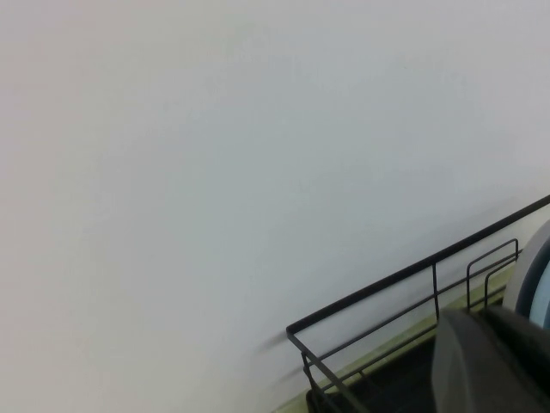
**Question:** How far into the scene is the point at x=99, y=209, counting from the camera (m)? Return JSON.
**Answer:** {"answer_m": 0.414}

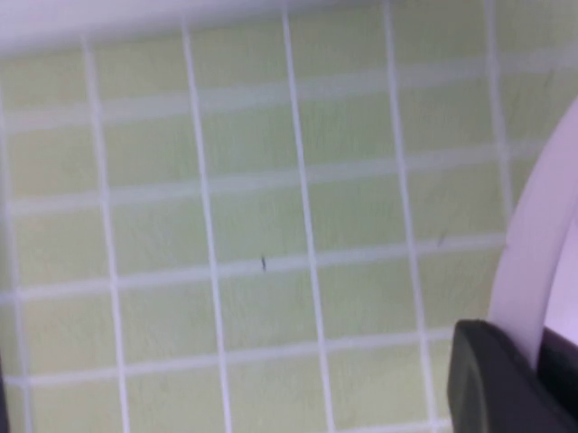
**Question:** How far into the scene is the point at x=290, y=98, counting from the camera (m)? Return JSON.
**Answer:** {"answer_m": 0.306}

